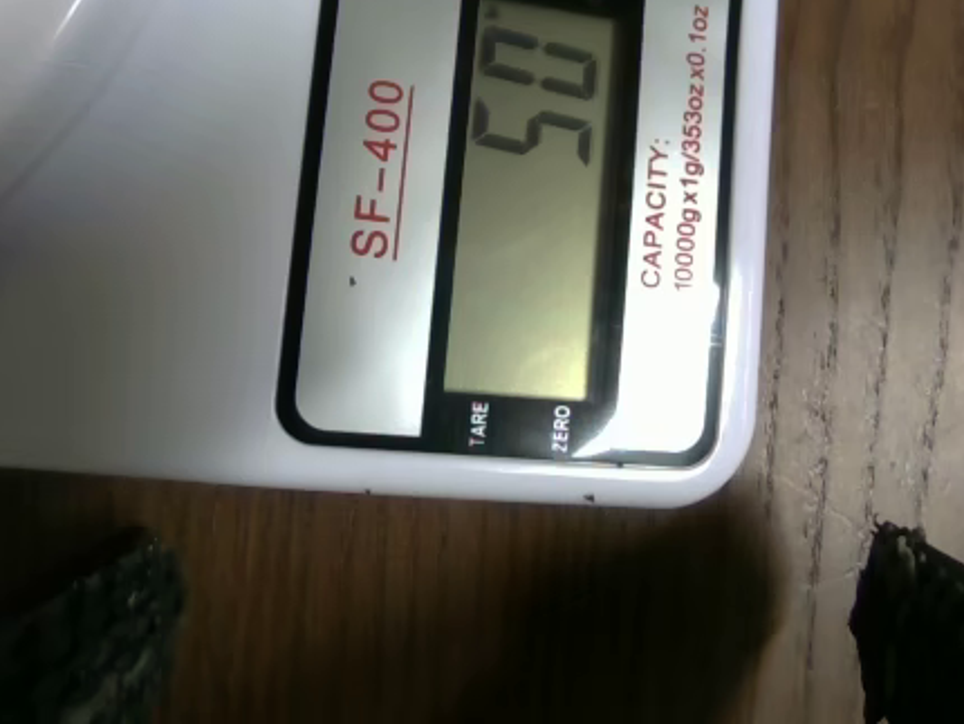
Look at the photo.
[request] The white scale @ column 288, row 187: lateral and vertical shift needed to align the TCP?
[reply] 28 millimetres to the left / 48 millimetres up
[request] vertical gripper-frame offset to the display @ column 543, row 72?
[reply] 59 millimetres up
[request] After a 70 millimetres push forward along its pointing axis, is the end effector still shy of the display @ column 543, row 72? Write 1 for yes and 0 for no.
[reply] 0
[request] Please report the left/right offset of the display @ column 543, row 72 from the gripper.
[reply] 3 millimetres to the right
